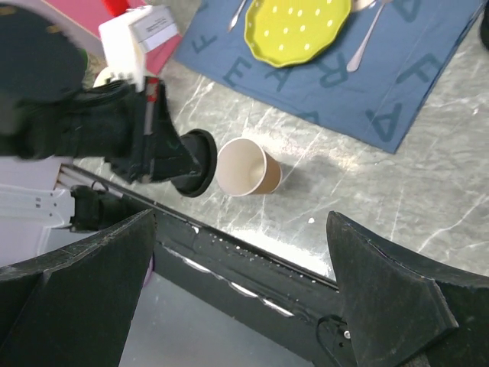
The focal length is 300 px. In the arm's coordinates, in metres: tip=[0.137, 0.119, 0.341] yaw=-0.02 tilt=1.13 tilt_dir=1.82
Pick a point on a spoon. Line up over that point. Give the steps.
Spoon: at (354, 64)
Going straight down, the gripper lands at: (362, 232)
Error right in the picture ≈ 0.005 m, after correcting for the viewing angle (in raw pixels, the point is left of the landing spot)
Error up in the picture ≈ 0.260 m
Picture right, in the arm's axes = (cos(yaw), sin(yaw)) = (cos(-0.02), sin(-0.02)) = (1.000, -0.020)
Picture up, in the arm's axes = (-sin(yaw), cos(yaw)) = (0.020, 1.000)
Move = error right · picture right + error up · picture up = 0.005 · (1.000, -0.020) + 0.260 · (0.020, 1.000) = (0.010, 0.260) m
New position = tip + move = (0.137, 0.119) + (0.010, 0.260) = (0.147, 0.379) m
Length of the move = √(0.010² + 0.260²) = 0.260 m
Lined up already (within 0.02 m)? 0.260 ≥ 0.02, so no
